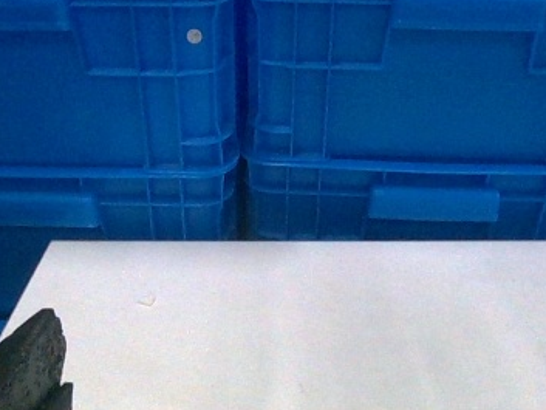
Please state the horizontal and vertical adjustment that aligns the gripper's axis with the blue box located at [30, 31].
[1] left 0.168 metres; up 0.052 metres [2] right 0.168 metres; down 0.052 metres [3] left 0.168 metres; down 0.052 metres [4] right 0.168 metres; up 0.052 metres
[3] left 0.168 metres; down 0.052 metres
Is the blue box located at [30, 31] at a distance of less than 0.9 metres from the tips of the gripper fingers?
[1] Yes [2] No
[1] Yes
